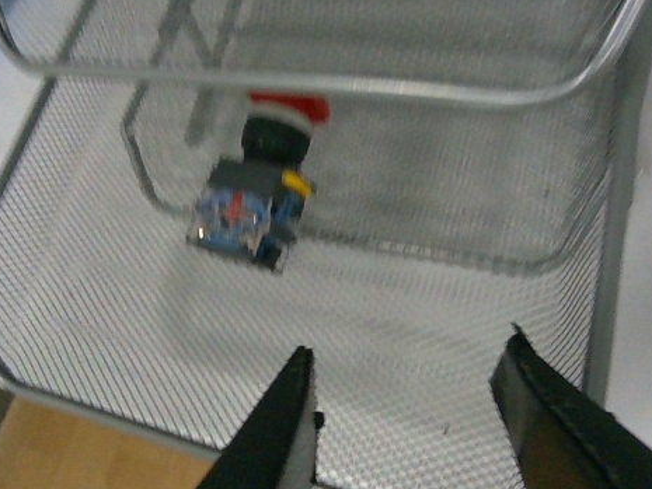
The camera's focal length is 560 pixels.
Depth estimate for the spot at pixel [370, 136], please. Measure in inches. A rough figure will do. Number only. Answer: 14
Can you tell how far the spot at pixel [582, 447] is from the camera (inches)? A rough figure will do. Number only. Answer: 3
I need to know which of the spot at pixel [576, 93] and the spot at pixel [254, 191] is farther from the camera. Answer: spot at pixel [254, 191]
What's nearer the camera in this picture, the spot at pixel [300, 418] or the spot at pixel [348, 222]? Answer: spot at pixel [300, 418]
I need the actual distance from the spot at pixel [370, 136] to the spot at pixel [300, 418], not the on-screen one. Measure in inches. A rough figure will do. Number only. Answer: 11
